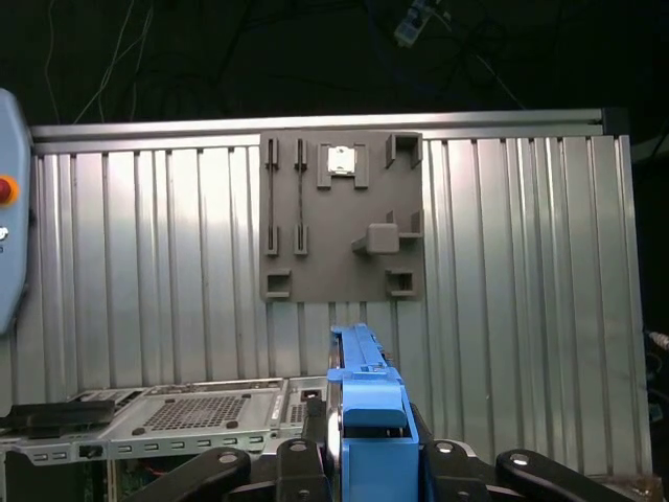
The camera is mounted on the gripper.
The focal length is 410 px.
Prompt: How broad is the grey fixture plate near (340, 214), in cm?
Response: 20 centimetres.

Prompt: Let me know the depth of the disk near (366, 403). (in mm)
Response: 119 millimetres.

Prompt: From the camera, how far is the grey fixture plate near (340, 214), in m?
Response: 0.53 metres.

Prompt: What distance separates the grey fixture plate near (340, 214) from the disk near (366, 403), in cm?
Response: 42 centimetres.

